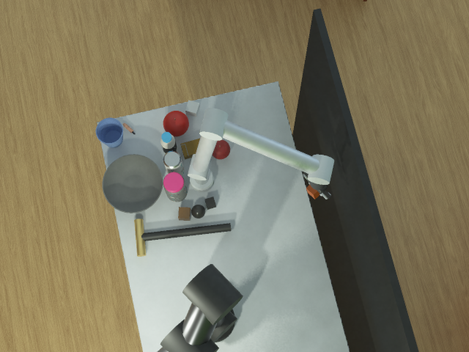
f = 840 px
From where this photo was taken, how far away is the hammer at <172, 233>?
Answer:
8 ft
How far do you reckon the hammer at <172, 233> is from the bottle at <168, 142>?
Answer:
1 ft
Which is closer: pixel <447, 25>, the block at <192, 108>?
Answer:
the block at <192, 108>
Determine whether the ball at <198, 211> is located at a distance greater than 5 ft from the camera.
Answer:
yes
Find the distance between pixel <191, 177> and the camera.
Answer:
8 ft
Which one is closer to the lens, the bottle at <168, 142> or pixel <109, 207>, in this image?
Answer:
the bottle at <168, 142>
